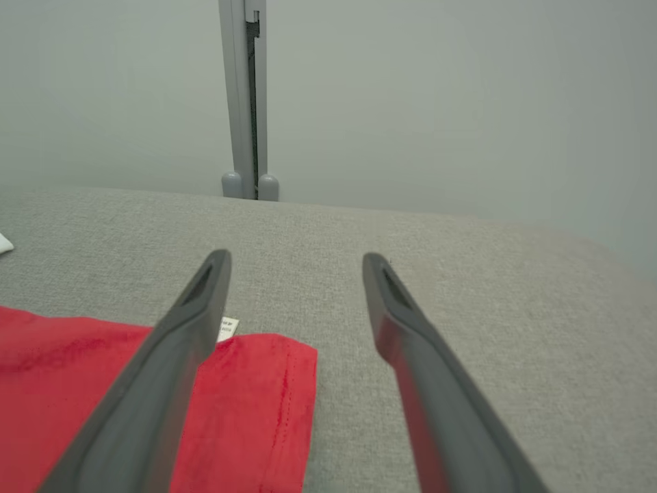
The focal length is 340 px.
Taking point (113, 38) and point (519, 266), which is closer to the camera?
point (519, 266)

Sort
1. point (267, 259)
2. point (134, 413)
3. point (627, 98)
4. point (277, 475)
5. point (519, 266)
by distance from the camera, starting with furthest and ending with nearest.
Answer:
point (627, 98), point (519, 266), point (267, 259), point (277, 475), point (134, 413)

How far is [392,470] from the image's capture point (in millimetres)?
162

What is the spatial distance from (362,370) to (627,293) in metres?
0.251

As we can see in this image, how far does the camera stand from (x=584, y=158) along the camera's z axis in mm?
569

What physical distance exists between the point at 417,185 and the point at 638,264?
0.497 metres

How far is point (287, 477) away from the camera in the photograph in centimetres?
14.3

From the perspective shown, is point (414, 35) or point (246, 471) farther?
point (414, 35)

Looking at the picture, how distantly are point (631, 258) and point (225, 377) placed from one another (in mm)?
843

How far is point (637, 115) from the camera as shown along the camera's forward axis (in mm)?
521

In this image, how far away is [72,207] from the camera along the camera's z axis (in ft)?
0.999

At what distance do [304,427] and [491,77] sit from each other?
539 mm

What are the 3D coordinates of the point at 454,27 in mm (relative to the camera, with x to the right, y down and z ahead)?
(172, -300, 461)

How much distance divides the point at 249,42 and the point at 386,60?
0.680 feet

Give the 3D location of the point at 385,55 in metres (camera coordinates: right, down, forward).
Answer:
(0.083, -0.278, 0.485)

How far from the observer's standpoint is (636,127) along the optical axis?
53.2 centimetres

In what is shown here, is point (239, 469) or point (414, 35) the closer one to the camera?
point (239, 469)

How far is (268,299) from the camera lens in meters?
0.231

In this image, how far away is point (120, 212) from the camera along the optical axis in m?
0.302

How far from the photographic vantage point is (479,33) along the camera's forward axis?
46.5 centimetres

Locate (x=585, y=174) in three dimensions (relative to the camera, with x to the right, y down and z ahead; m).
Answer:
(0.436, -0.123, 0.588)

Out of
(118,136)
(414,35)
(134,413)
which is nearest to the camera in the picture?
(134,413)

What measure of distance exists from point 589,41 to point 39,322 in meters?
0.681
